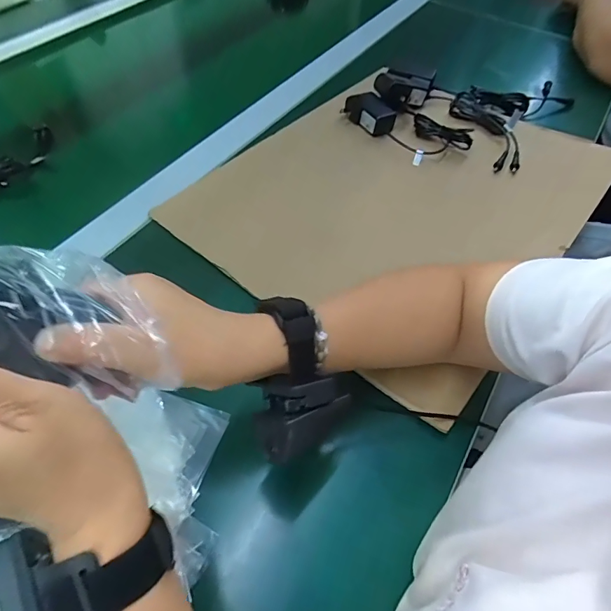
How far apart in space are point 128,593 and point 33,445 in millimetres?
79

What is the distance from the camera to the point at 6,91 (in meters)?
1.17

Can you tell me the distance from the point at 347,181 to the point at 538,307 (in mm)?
349

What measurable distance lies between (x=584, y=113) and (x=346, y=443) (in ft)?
2.20

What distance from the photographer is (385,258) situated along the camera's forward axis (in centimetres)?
64.9

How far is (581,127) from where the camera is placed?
0.69m

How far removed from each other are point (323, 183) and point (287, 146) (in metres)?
0.07

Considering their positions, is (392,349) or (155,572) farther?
(392,349)

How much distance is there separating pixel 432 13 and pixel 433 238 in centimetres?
56.3

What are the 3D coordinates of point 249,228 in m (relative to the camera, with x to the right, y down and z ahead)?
(-0.091, -0.124, 0.686)

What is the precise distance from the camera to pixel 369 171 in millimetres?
552

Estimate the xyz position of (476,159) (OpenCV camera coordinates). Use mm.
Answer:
(231, -197, 573)

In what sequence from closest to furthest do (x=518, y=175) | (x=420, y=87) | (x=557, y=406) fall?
(x=557, y=406) → (x=518, y=175) → (x=420, y=87)

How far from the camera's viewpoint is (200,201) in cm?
66.6

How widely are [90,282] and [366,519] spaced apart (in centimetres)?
25.1

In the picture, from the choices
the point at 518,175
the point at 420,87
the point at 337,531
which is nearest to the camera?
the point at 337,531

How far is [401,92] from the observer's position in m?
0.60

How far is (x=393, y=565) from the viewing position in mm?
299

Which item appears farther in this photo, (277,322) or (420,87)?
(420,87)

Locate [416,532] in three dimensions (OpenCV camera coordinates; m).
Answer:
(0.081, 0.165, 0.308)

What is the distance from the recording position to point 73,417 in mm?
198

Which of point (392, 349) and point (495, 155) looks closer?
point (392, 349)

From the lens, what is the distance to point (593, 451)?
0.20 meters
